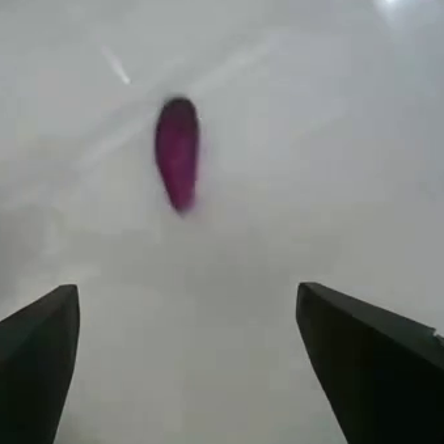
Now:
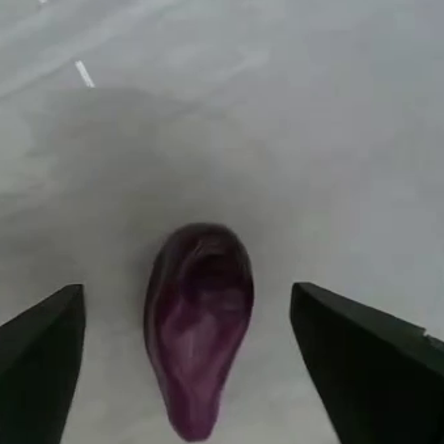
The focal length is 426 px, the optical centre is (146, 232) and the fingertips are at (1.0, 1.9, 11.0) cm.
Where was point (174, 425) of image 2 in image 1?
[174, 205]
